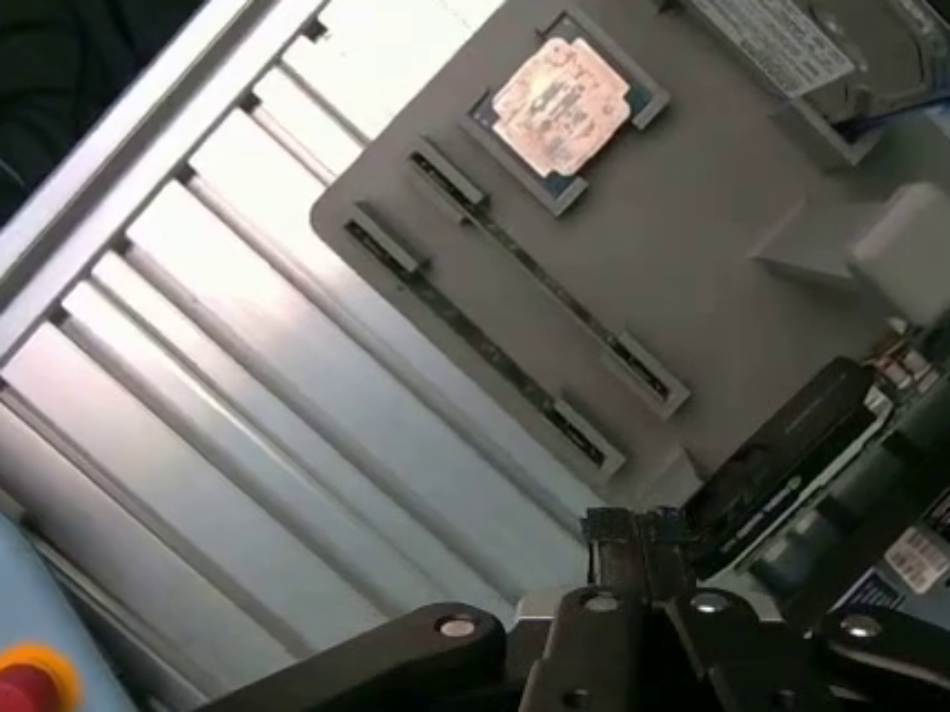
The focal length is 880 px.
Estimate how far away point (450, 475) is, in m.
0.371
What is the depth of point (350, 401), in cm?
36.9
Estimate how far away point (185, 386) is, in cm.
36.7
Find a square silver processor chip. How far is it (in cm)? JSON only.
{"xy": [561, 107], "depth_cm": 34.1}
